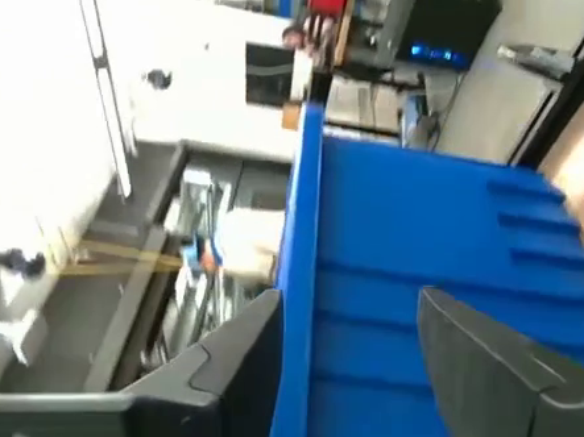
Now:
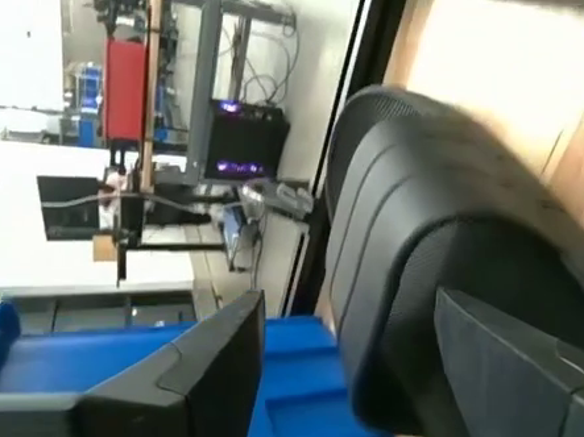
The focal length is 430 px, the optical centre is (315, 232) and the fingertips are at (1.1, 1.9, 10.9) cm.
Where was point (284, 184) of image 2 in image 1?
[538, 48]
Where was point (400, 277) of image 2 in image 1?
out of view
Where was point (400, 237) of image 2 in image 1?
out of view
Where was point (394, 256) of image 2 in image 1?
out of view
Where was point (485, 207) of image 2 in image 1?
out of view
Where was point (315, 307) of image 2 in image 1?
[540, 163]
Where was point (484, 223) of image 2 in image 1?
out of view
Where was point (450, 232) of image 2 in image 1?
out of view
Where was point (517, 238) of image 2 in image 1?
out of view
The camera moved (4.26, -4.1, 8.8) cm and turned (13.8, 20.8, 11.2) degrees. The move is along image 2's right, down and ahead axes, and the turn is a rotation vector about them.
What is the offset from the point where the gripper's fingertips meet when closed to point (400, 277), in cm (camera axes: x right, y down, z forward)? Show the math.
Same point in image 1: out of view, so can't triangulate
Depth by eye ≈ 11.4 cm
Right of the camera = (x - centre x) × depth / focal length = (400 - 315) × 11.4 / 430 = 2.3 cm
Down from the camera = (y - centre y) × depth / focal length = (277 - 232) × 11.4 / 430 = 1.2 cm
From the fingertips = (right, down, depth) - fingertips = (2.3, 1.2, 11.4) - (1.1, 1.9, 10.9) = (1.2, -0.7, 0.5) cm
If I closed now, would that point be between the fingertips? maybe
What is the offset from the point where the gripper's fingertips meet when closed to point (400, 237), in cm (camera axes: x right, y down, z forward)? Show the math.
Same point in image 1: out of view, so can't triangulate
Depth by eye ≈ 11.4 cm
Right of the camera = (x - centre x) × depth / focal length = (400 - 315) × 11.4 / 430 = 2.3 cm
Down from the camera = (y - centre y) × depth / focal length = (237 - 232) × 11.4 / 430 = 0.1 cm
From the fingertips = (right, down, depth) - fingertips = (2.3, 0.1, 11.4) - (1.1, 1.9, 10.9) = (1.2, -1.8, 0.5) cm
If I closed now, would that point be between the fingertips? maybe
